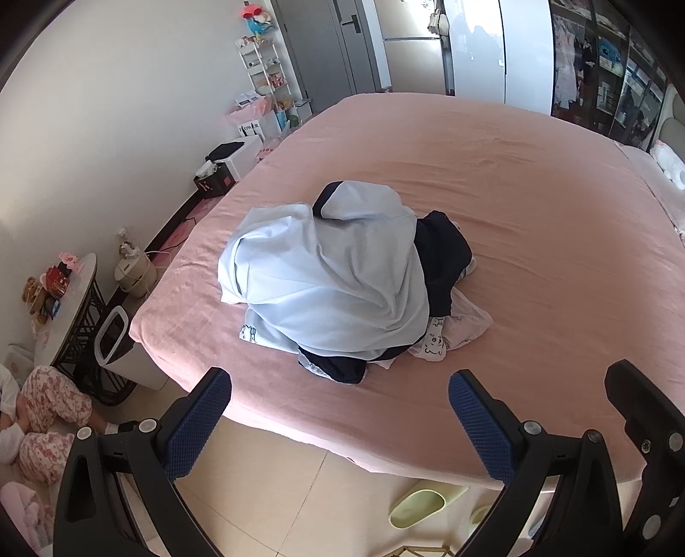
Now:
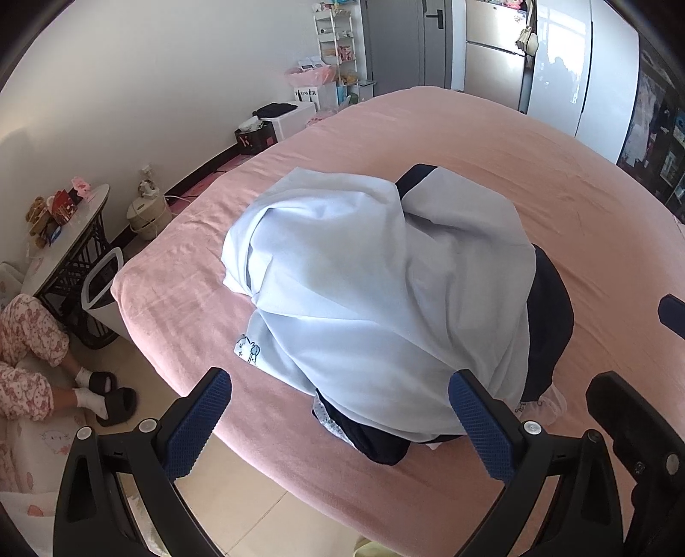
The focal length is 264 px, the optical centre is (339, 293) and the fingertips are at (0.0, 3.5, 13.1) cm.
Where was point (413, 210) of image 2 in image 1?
[328, 216]
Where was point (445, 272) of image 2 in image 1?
[345, 247]
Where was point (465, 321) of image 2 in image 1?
[366, 270]
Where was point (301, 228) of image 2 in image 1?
[260, 245]
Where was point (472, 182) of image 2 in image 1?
[368, 184]
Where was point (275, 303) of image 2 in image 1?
[258, 293]
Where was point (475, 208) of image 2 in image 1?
[368, 202]
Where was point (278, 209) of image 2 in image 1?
[246, 238]
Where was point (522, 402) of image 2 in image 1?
[437, 317]
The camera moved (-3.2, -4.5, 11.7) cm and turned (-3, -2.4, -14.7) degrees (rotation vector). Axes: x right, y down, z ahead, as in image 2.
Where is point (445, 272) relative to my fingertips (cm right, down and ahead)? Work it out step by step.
In image 1: (345, 247)
Lens distortion: small
With the camera's turn undone = (345, 247) rotated by (3, 2.4, 14.7) degrees = (370, 237)
Parallax in x = 370 - 445 = -75 px
Pixels from centre = 370 - 339 = 31 px
Depth = (focal length * move right - pixels from centre * move ahead) / parallax = (264 * (-3.2) - 31 * 11.7) / (-75) = (-844.8 - 362.7) / (-75) = -1207.5 / (-75) = 16.1 cm
Right of the camera ~ 6.8 cm
Down from the camera ~ -1.3 cm
From the fingertips = (right, down, depth) - fingertips = (6.8, -1.3, 16.1) - (0.0, 3.5, 13.1) = (6.8, -4.8, 3.0) cm
Would closing now pinch that exact spot? no
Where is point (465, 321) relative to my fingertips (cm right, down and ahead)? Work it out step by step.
In image 1: (366, 270)
Lens distortion: too large to triangulate
Depth by eye ~ 14.9 cm
Right of the camera ~ 7.8 cm
Down from the camera ~ 1.7 cm
From the fingertips = (right, down, depth) - fingertips = (7.8, 1.7, 14.9) - (0.0, 3.5, 13.1) = (7.8, -1.8, 1.8) cm
Would closing now pinch that exact spot? no
